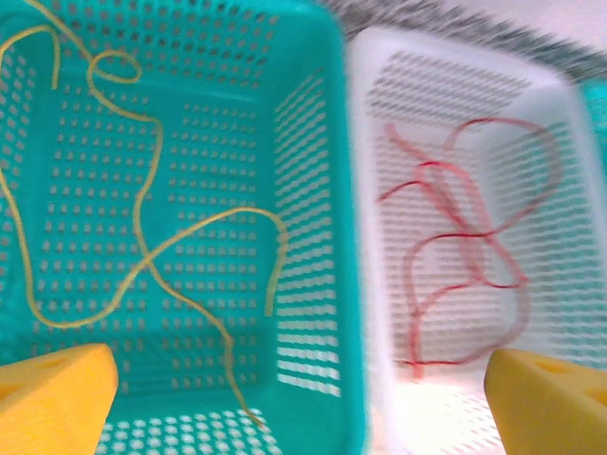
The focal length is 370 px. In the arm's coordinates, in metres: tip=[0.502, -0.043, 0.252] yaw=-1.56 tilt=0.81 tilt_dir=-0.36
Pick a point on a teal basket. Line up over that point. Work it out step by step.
Teal basket: pixel (319, 142)
Going straight down, the gripper lands at: (197, 348)
Offset right in the image ≈ 0.071 m
Offset up in the image ≈ 0.154 m
Image right, in the arm's axes = (cos(yaw), sin(yaw)) = (cos(-1.56), sin(-1.56)) = (0.011, -1.000)
Image up, in the arm's axes = (-sin(yaw), cos(yaw)) = (1.000, 0.011)
Move = offset right × image right + offset up × image up = 0.071 × (0.011, -1.000) + 0.154 × (1.000, 0.011) = (0.155, -0.069) m
Goal = tip + move = (0.502, -0.043) + (0.155, -0.069) = (0.657, -0.112) m
Distance to move = √(0.155² + (-0.069)²) = 0.170 m
Lined up to begin with (within 0.02 m)? 0.170 ≥ 0.02, so no
